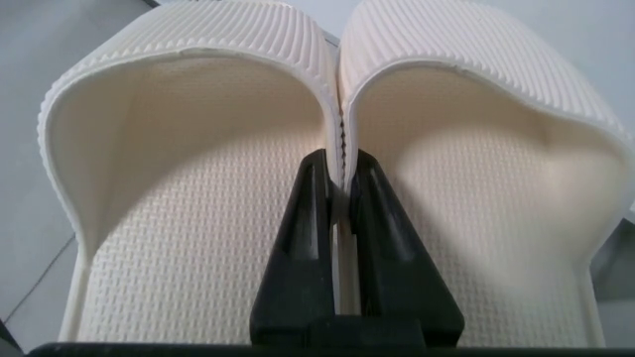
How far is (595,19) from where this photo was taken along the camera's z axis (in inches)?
12.13

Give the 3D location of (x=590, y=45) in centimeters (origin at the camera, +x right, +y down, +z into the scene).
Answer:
(27.3, -13.3, 31.9)

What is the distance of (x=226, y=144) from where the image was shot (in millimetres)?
196

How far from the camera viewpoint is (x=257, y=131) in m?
0.19

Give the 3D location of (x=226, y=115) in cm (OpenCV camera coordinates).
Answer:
(-5.5, -3.9, 20.0)

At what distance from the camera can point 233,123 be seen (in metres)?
0.20

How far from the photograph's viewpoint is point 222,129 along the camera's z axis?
0.663 ft

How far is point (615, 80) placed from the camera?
12.64 inches

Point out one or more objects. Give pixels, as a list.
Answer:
- slippers (189, 207)

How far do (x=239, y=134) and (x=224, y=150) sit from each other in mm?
15

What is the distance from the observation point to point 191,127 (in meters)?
0.20

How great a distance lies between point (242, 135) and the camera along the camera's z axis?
0.20m
